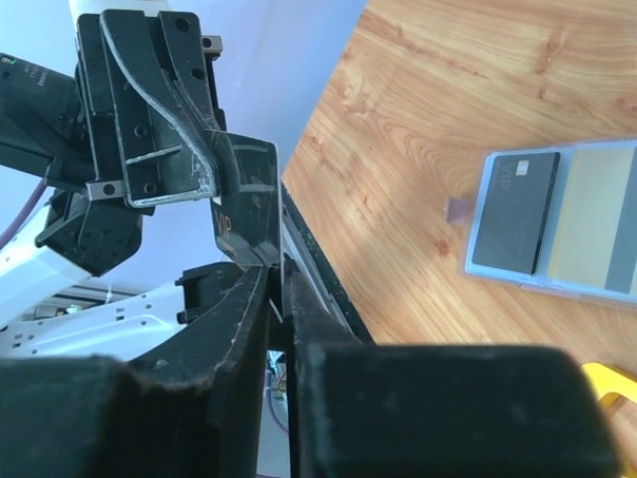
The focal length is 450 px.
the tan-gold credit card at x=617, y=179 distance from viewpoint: 267mm
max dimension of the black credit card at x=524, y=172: 86mm
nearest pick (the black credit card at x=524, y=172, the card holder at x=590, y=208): the card holder
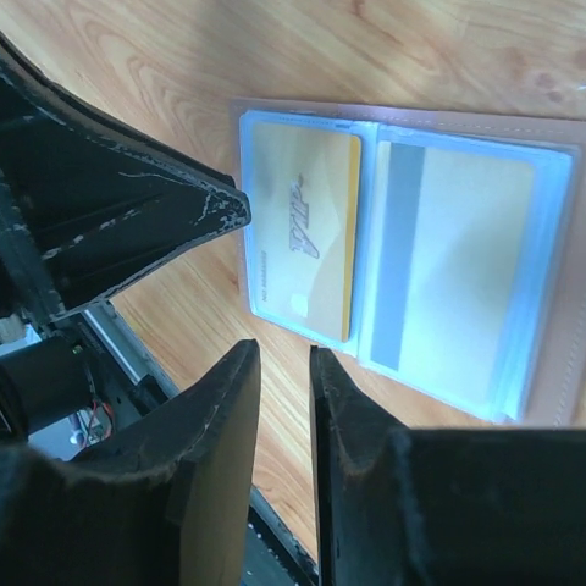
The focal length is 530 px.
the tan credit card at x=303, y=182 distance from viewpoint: 211mm
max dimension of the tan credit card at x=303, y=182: 85mm
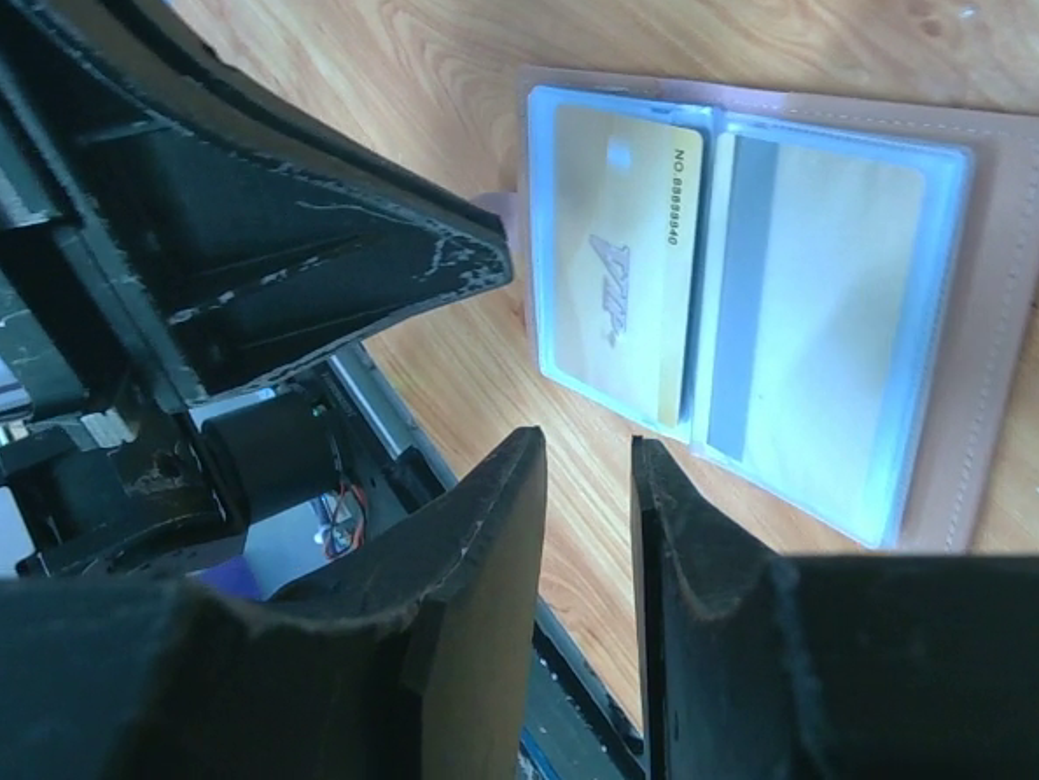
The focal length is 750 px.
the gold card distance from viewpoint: 203mm
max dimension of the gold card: 84mm
